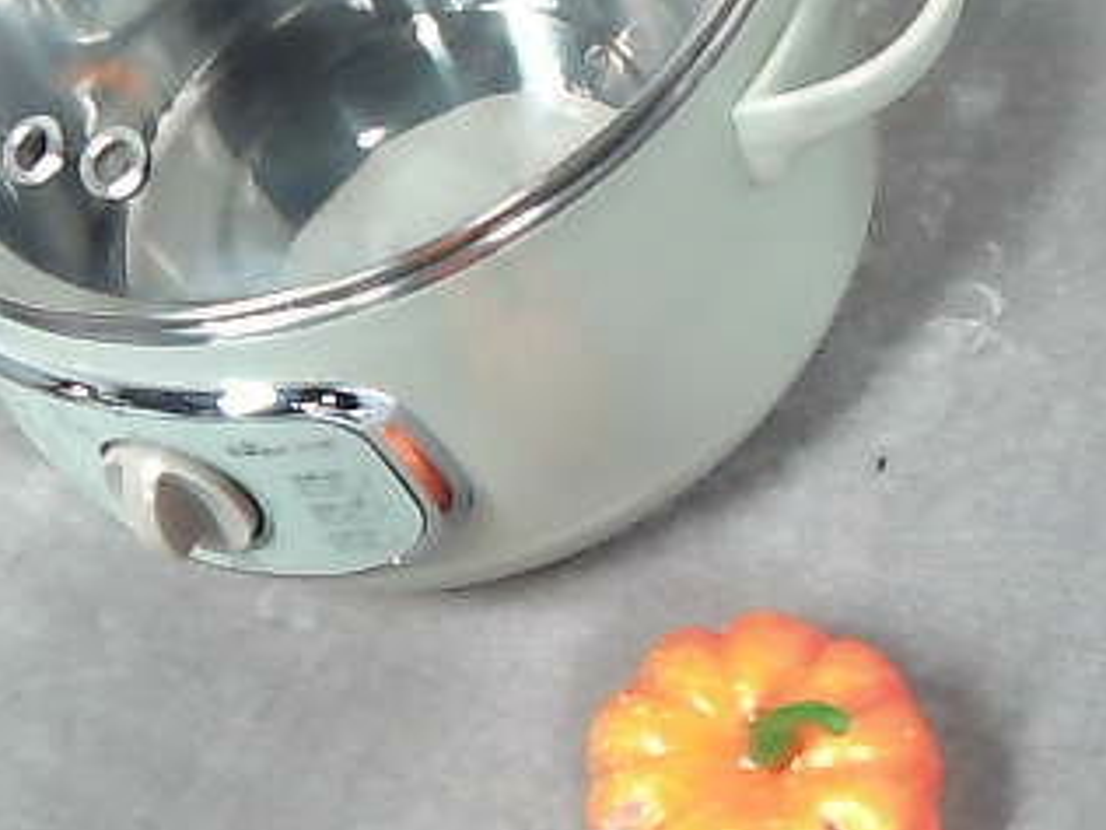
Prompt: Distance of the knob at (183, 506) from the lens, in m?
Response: 0.363 metres

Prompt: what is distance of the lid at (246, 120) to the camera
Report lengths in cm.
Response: 48.7 centimetres

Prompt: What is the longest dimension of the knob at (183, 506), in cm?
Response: 3.7 centimetres

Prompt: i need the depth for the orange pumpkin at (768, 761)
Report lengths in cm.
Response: 33.9 centimetres

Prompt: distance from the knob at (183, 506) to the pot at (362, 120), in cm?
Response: 19.1 centimetres

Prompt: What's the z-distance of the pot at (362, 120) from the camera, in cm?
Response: 50.3 centimetres

